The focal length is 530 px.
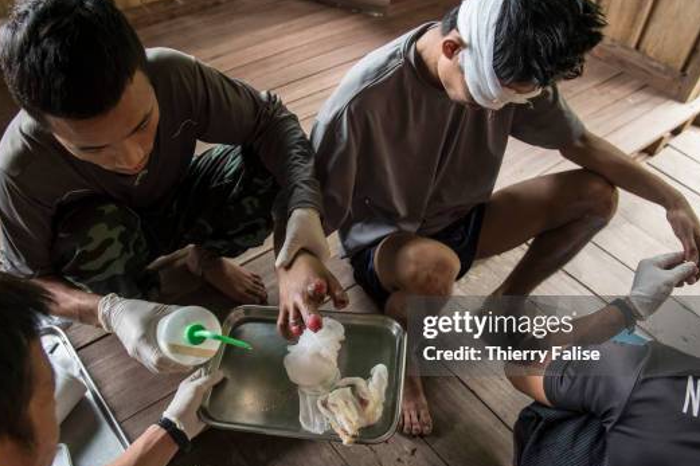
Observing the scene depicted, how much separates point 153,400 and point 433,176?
0.92 metres

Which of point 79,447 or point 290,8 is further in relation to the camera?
point 290,8

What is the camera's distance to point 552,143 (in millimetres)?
1409

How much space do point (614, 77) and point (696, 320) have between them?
138 centimetres

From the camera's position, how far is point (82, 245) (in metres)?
1.14

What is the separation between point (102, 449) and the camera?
1.23 meters

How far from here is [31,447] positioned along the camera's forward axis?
680 millimetres

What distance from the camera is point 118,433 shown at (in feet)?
4.13

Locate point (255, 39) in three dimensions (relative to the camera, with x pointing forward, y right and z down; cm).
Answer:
(268, -48, -98)

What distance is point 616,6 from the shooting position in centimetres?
251

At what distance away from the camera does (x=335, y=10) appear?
2.95 meters

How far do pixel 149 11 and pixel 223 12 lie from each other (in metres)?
0.38

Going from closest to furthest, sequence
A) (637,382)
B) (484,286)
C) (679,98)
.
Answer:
(637,382) < (484,286) < (679,98)

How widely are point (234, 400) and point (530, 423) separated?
0.68 m

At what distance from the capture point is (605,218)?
1.48 m

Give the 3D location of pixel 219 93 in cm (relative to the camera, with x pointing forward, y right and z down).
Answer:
(126, -31, -33)

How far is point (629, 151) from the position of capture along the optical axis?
218 cm

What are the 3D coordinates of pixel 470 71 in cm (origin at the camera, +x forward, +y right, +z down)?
(106, 24, -32)

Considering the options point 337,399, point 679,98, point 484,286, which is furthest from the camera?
point 679,98

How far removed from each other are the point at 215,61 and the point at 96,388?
5.55 ft

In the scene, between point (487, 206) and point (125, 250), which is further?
point (487, 206)

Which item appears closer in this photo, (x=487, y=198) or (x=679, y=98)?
(x=487, y=198)

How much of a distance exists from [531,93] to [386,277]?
0.56 m
